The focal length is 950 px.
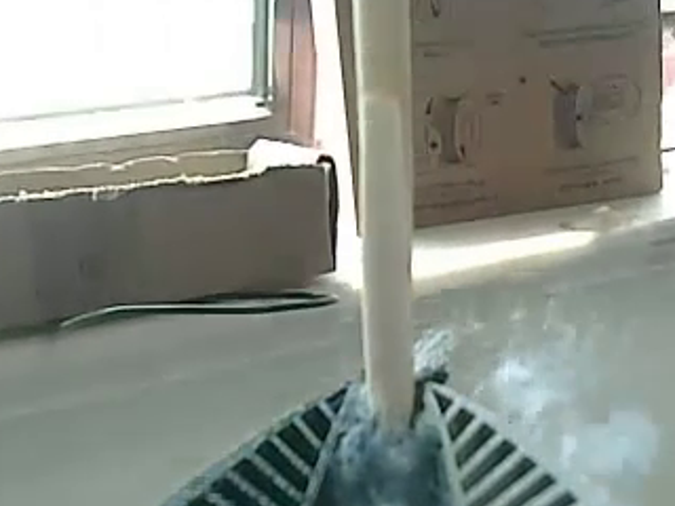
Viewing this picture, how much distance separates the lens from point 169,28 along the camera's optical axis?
0.74 metres

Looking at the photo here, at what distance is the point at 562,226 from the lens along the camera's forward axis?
48.2 cm

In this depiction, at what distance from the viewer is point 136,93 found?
74.4cm

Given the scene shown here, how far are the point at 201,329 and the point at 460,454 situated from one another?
0.28 m

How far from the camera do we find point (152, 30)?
737 mm

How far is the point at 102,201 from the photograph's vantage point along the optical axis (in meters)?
0.37

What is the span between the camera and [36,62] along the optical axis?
71.5cm

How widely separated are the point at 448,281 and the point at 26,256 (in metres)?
0.18

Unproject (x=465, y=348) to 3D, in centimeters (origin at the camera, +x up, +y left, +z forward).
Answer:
(-4.9, -6.5, 47.8)

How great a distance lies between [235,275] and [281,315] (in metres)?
0.03

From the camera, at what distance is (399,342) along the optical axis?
125 millimetres

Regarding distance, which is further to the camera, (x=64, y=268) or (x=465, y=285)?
(x=465, y=285)

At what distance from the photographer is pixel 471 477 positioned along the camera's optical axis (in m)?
0.11

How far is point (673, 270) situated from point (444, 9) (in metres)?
0.19

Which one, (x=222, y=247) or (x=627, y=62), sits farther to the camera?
(x=627, y=62)

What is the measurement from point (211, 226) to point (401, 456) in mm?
265

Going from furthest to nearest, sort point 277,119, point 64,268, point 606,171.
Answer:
point 277,119 → point 606,171 → point 64,268

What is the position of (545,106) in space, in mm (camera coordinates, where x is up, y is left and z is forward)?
(79, -112, 505)

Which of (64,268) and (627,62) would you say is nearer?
(64,268)

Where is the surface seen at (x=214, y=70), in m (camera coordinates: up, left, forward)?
(0.144, 0.097, 0.760)

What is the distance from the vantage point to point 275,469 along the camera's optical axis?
0.11 m

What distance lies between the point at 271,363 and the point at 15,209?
13.4cm

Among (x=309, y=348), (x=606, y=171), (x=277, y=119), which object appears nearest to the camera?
(x=309, y=348)
